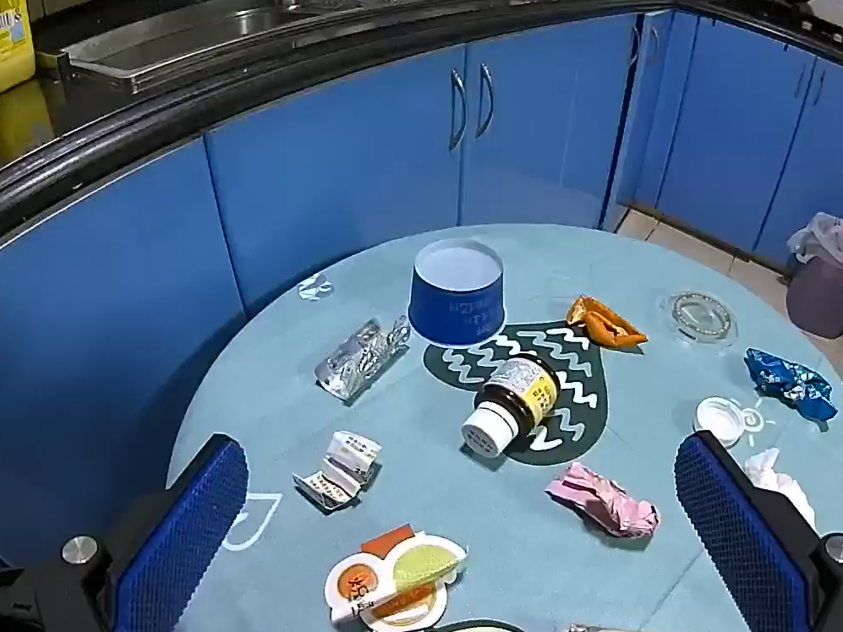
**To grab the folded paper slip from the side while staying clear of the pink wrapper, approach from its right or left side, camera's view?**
left

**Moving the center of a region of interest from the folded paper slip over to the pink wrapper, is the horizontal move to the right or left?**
right

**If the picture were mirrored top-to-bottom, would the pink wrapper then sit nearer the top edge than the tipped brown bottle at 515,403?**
yes

